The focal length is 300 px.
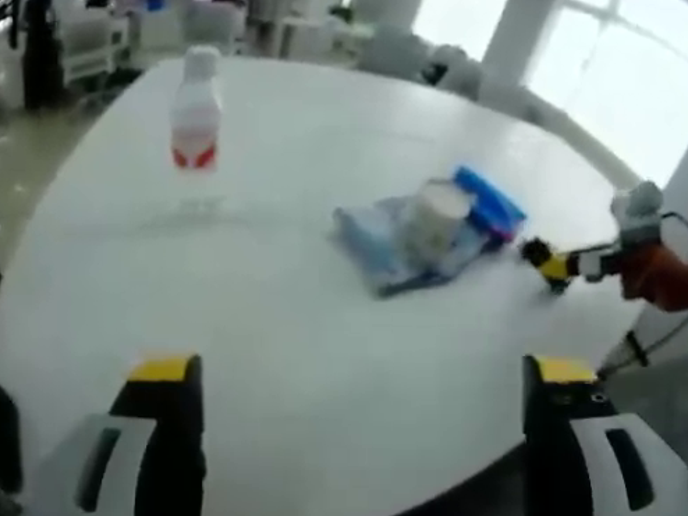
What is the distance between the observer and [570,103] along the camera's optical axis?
169.7 centimetres

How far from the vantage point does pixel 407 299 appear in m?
0.294

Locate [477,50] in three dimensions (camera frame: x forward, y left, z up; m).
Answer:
(2.495, -1.490, 2.330)

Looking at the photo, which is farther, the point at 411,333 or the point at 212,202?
the point at 212,202

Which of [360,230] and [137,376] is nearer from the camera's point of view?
[137,376]

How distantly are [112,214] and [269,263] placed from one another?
0.204 meters

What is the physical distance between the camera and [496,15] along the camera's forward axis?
2072mm

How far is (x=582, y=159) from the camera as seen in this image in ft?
4.480

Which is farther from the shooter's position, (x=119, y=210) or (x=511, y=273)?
(x=511, y=273)

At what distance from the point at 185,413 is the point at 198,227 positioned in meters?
0.251

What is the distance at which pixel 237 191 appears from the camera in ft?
1.122

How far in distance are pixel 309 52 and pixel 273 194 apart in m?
2.837

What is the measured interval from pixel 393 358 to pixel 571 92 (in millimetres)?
2762

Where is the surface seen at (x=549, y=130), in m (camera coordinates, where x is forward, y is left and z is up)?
(1.953, -1.793, 1.095)

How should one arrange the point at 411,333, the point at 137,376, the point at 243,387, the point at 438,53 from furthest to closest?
the point at 438,53
the point at 411,333
the point at 243,387
the point at 137,376

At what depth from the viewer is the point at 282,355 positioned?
22.4 cm

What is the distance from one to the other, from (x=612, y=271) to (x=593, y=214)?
654 millimetres

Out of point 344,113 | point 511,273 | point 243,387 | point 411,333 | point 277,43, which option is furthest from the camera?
point 277,43

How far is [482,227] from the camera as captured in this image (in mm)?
371

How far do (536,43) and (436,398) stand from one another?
121.68 inches

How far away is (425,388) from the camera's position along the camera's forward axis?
0.757 ft

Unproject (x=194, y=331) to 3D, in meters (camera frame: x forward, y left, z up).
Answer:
(0.215, 0.122, -0.062)

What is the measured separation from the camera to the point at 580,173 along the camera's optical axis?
3.337 feet
